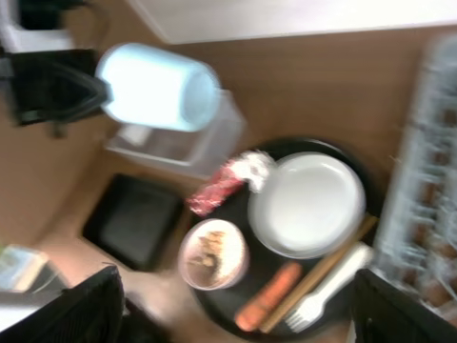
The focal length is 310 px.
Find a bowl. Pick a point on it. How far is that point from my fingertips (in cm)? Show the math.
Where the fingertips would meet: pixel (231, 284), depth ≈ 9.5 cm
Bowl: pixel (212, 255), depth ≈ 54.3 cm
Ahead = object depth - fingertip depth = 54.3 - 9.5 = 44.8 cm
Right of the fingertips ≈ -3.4 cm
Down from the fingertips ≈ 11.4 cm
Straight-line distance = √(ahead² + right² + down²) = √(44.8² + (-3.4)² + 11.4²) = 46.4 cm
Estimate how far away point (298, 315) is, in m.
0.445
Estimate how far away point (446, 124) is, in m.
0.462
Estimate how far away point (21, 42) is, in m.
0.284
